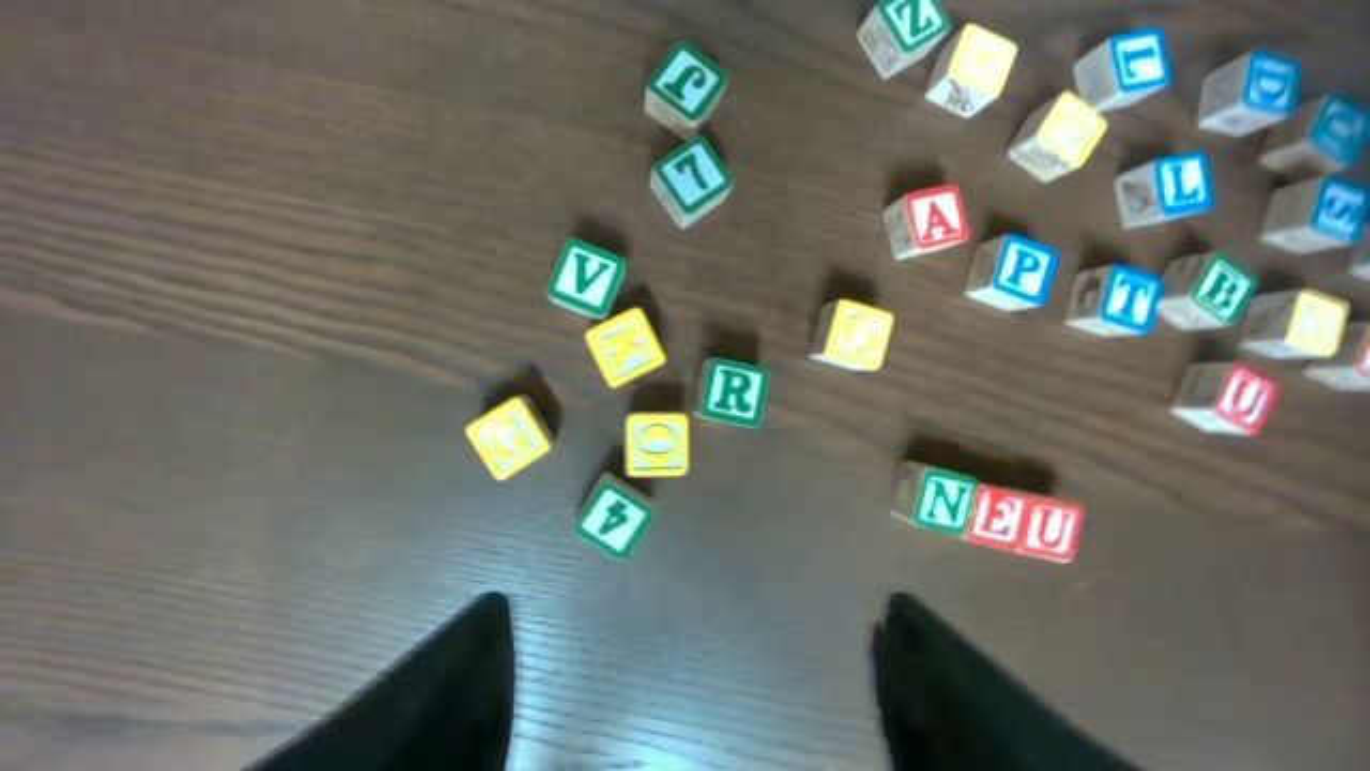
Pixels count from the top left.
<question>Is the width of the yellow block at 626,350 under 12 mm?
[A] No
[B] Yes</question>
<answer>A</answer>
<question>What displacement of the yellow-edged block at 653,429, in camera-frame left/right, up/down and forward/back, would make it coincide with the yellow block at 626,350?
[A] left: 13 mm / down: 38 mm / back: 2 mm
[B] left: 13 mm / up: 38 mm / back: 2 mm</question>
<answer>B</answer>
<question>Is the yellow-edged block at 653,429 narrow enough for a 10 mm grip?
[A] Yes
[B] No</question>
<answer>B</answer>
